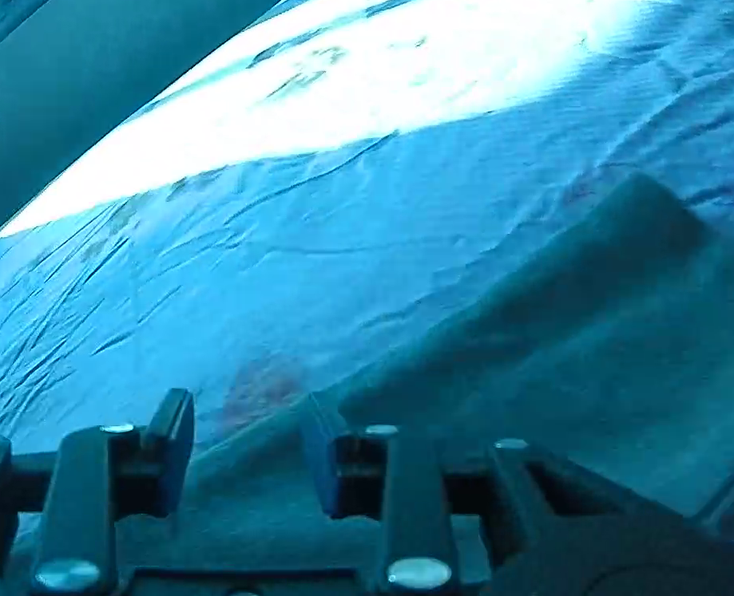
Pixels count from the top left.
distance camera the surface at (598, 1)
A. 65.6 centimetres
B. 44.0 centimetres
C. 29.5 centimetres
B
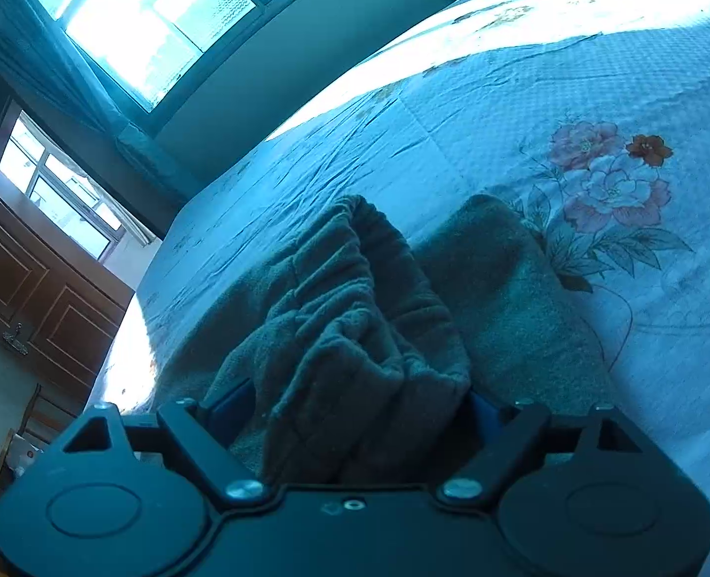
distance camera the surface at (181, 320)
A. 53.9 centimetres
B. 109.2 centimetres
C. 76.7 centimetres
A
